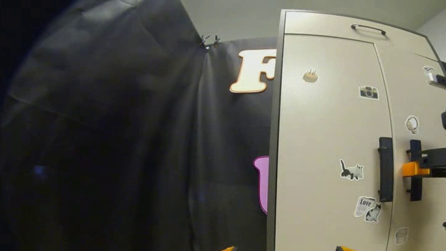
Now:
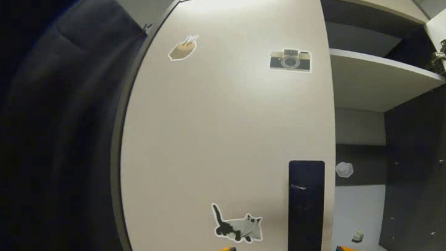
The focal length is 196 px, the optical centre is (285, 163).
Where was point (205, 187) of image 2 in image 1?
[337, 150]
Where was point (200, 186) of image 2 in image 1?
[334, 150]
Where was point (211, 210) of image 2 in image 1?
[339, 162]
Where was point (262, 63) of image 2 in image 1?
[356, 93]
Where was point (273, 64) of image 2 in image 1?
[361, 94]
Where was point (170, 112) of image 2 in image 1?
[313, 111]
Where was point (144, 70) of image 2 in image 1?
[285, 83]
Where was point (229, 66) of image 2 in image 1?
[341, 92]
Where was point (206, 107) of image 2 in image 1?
[334, 111]
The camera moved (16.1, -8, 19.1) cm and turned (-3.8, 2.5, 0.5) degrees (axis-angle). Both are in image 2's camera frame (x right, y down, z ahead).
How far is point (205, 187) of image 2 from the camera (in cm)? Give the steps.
Same point in image 1: (337, 150)
Lens distortion: too large to triangulate
Depth by eye ≈ 17.8 cm
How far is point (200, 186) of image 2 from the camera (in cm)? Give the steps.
Same point in image 1: (334, 150)
Lens distortion: too large to triangulate
Depth by eye ≈ 17.8 cm
